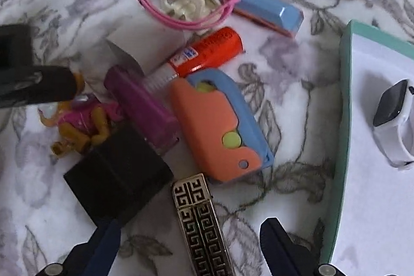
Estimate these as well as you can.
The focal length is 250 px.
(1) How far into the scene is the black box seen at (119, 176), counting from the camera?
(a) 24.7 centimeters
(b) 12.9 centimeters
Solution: b
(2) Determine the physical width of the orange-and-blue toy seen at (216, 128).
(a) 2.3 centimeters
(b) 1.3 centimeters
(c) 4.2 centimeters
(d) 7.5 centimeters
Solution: c
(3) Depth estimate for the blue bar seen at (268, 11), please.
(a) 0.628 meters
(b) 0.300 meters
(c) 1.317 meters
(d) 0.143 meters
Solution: d
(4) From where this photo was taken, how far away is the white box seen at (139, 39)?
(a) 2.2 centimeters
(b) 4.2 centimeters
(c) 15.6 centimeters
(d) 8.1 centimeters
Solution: c
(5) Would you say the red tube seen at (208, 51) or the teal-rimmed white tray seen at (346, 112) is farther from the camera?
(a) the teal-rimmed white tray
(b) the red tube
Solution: b
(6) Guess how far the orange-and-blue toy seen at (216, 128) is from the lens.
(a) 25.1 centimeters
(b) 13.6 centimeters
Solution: b
